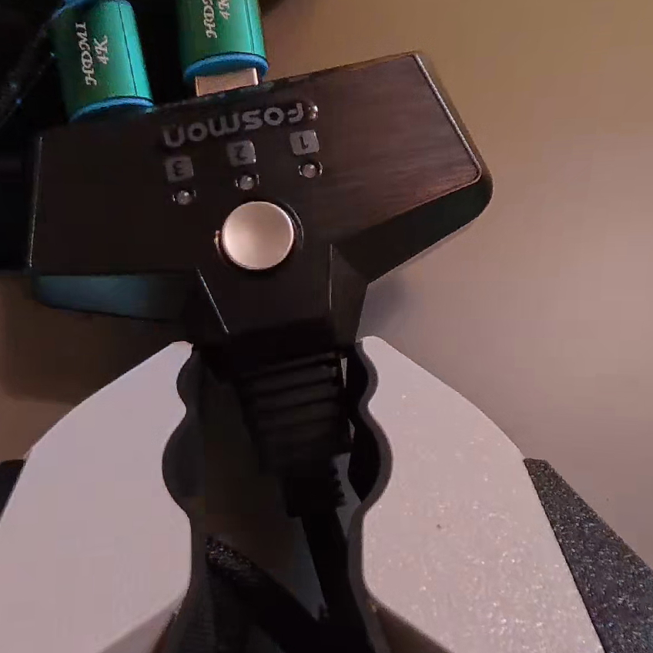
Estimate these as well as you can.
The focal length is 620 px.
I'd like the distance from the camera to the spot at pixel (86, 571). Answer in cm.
7.1 centimeters.

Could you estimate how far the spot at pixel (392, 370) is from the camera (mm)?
117 millimeters.

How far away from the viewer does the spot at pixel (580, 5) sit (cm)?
20.4 centimeters.

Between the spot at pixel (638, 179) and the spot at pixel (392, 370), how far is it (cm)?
10.8 centimeters.

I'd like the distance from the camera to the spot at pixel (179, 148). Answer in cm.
13.2 centimeters.

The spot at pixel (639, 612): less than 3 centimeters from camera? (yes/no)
No.

